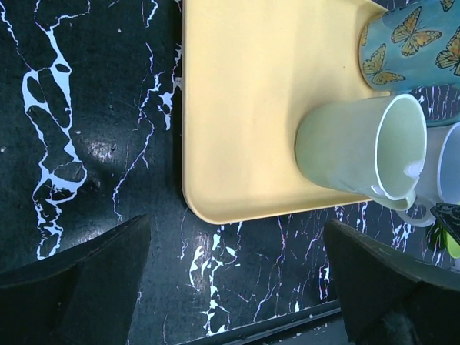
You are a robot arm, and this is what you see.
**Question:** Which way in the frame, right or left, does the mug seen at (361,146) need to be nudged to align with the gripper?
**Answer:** Left.

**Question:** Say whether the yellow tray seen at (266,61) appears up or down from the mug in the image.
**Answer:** Up.

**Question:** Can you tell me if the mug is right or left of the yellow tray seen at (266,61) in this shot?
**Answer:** Right.

